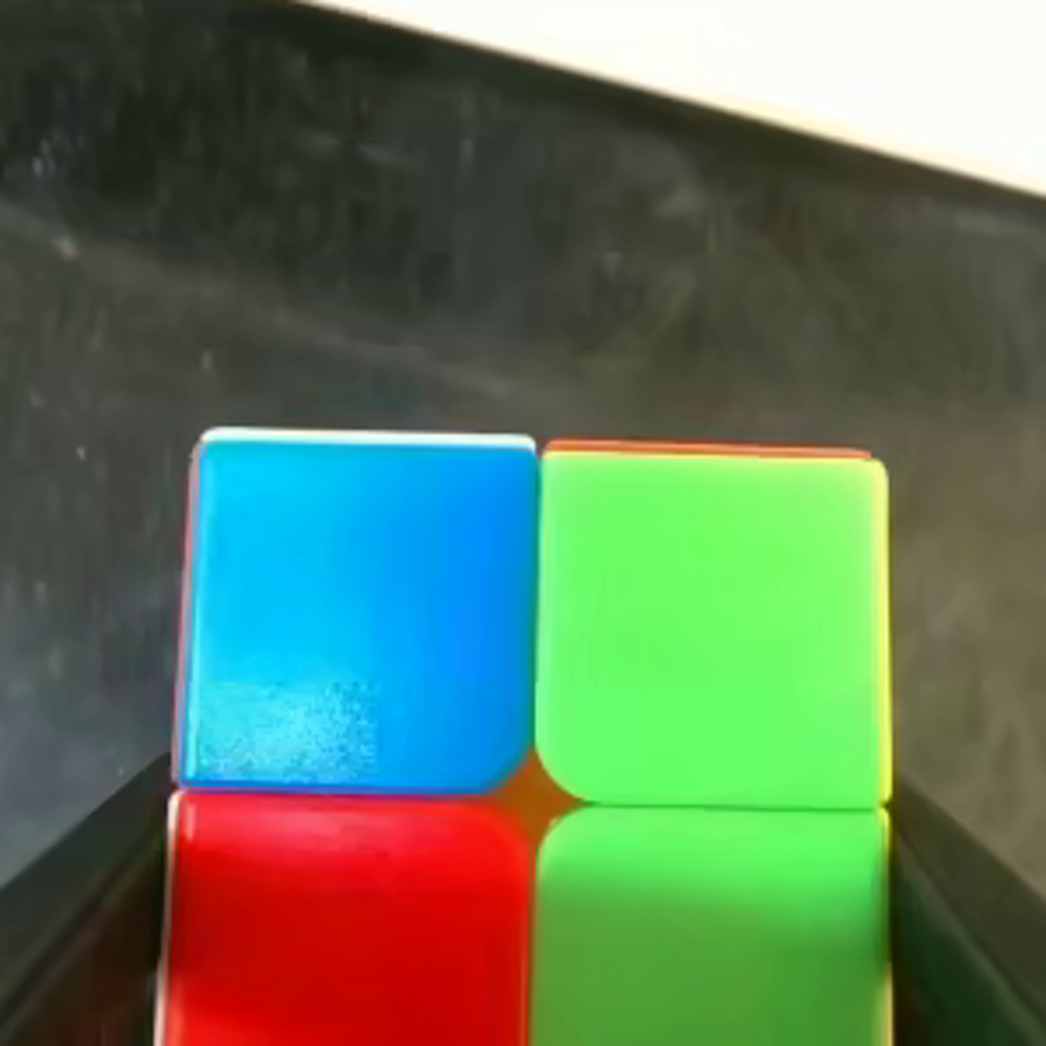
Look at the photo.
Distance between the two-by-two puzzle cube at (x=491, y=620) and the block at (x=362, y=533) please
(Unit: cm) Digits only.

1

